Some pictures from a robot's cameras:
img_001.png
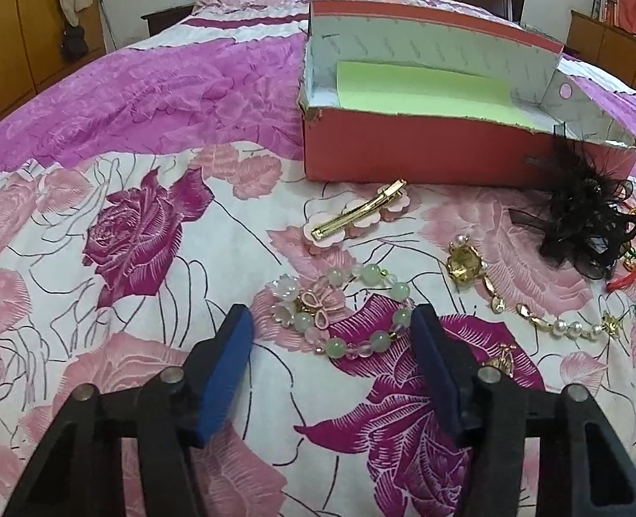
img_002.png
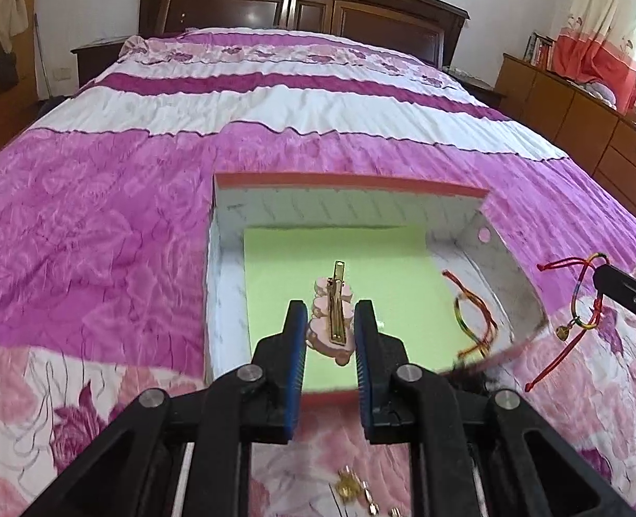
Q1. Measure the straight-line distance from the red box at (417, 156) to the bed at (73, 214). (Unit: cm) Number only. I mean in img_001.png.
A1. 21.3

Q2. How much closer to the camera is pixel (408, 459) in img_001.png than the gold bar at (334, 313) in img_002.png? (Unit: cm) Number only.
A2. 3.8

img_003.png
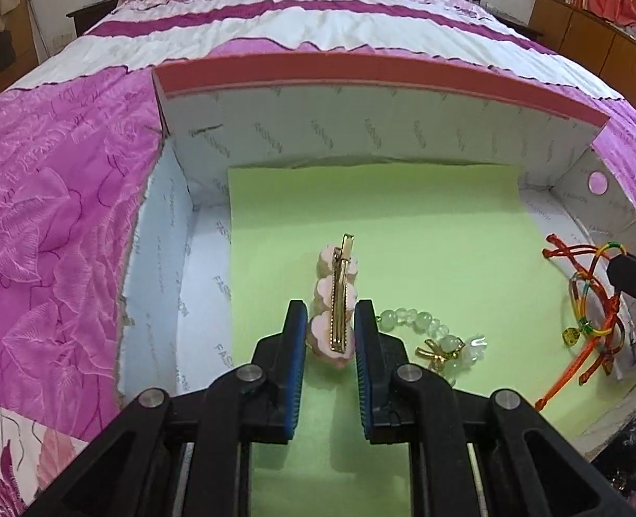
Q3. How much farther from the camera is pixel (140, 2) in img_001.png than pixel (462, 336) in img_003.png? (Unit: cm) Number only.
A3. 123.0

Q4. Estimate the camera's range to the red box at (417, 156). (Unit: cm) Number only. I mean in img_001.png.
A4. 16.2

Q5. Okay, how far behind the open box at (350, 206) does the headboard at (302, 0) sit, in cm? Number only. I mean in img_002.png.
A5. 106.4

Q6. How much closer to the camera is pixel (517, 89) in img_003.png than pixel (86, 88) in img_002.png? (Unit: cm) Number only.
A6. 48.6

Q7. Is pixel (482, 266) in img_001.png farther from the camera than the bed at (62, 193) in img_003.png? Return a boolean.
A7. false

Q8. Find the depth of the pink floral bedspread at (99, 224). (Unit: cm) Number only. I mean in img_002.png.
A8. 26.8

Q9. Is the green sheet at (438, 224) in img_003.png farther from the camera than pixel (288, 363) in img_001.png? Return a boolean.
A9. true

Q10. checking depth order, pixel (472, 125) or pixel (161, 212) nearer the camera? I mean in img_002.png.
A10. pixel (161, 212)

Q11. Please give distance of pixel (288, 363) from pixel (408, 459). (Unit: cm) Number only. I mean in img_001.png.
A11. 5.4

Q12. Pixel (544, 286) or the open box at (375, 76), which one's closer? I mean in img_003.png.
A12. open box at (375, 76)

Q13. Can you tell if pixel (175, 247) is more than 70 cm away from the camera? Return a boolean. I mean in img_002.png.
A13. false

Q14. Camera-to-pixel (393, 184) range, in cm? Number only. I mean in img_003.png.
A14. 17.3

